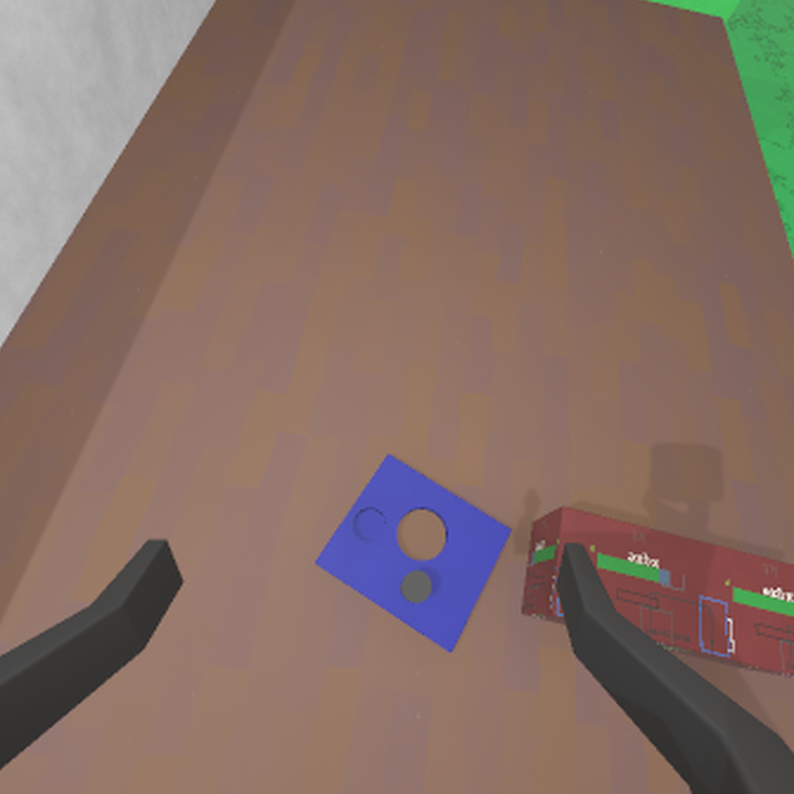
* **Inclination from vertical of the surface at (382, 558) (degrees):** 90 degrees
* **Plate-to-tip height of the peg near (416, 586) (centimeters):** 1.5 centimeters
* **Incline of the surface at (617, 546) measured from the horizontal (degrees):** 0 degrees
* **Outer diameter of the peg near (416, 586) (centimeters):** 2.2 centimeters
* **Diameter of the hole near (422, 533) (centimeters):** 4.2 centimeters
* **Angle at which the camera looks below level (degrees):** 66 degrees
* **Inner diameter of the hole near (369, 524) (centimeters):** 2.7 centimeters
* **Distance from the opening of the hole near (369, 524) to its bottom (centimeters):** 0.7 centimeters
